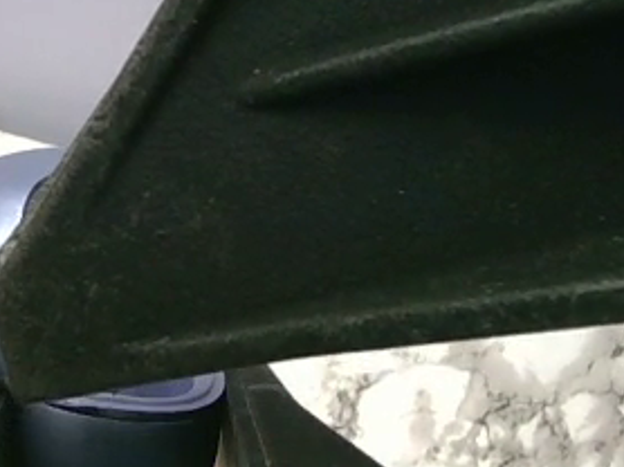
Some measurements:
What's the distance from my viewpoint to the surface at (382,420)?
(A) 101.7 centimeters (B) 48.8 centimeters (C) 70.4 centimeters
B
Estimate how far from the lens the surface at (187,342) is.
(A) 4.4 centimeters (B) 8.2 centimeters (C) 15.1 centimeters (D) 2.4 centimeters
B
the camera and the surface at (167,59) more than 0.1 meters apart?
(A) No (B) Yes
A
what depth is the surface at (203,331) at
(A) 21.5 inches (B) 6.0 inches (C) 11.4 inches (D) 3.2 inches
D
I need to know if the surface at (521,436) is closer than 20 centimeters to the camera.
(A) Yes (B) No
B
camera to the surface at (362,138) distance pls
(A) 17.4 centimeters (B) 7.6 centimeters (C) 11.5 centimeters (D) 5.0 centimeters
B
